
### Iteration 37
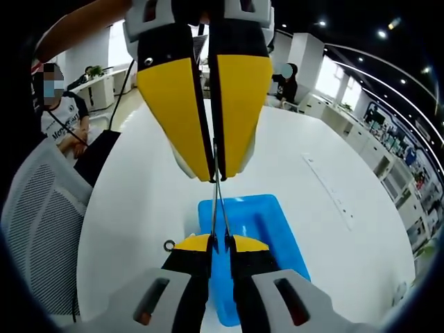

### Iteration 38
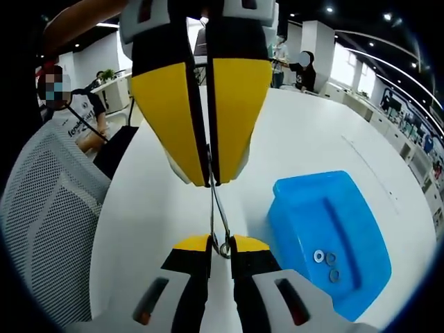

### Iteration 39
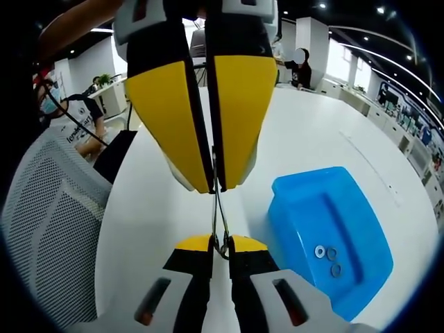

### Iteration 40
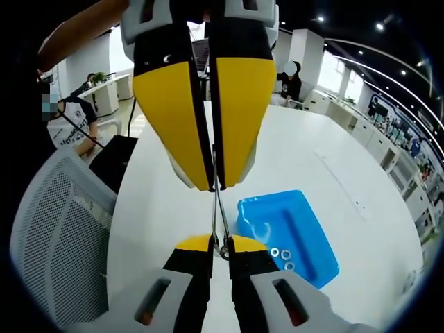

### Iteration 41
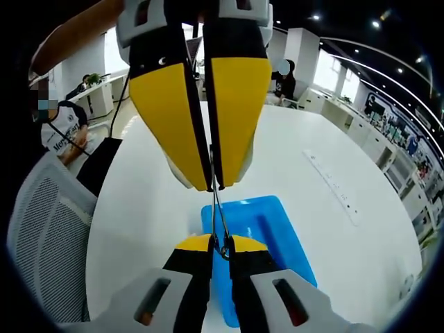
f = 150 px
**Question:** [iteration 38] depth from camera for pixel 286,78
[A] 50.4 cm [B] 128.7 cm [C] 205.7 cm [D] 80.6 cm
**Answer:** [C] 205.7 cm

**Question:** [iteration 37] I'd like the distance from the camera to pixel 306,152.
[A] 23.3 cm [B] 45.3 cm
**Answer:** [B] 45.3 cm

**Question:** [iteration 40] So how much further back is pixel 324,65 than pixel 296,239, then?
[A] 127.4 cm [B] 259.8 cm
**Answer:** [B] 259.8 cm

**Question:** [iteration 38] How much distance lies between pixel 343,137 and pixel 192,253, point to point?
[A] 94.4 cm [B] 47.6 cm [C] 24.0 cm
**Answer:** [B] 47.6 cm

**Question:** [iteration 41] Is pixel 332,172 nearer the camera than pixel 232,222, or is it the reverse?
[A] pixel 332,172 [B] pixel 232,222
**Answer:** [B] pixel 232,222

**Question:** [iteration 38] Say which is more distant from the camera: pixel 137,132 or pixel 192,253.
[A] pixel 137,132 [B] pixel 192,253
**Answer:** [A] pixel 137,132

